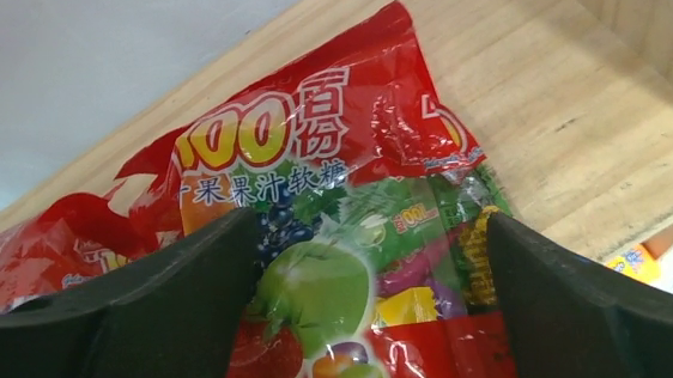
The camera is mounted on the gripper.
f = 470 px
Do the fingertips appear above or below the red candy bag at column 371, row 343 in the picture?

Above.

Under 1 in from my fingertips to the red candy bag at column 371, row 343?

No.

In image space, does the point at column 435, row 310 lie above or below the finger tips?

Below.

